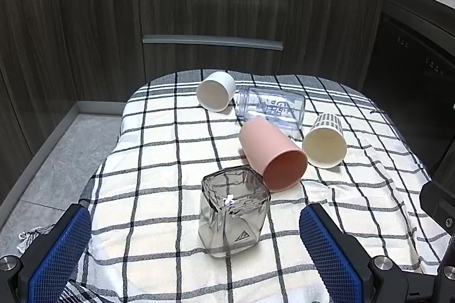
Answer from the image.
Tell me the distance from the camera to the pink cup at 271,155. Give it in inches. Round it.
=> around 13 inches
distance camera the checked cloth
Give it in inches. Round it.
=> around 11 inches
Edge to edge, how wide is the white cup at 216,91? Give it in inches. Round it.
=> around 3 inches
